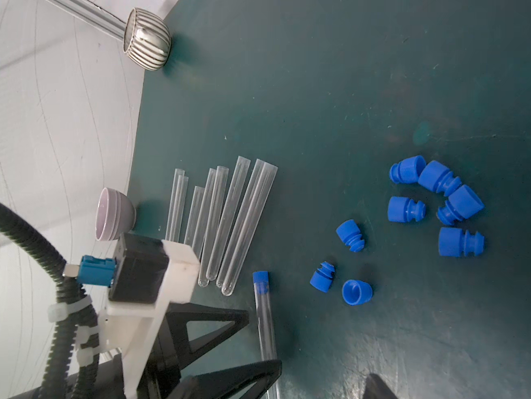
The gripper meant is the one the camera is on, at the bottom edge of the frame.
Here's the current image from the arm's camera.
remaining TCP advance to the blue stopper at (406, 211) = 4in.
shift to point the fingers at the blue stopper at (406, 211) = 3in right, then 1in up.
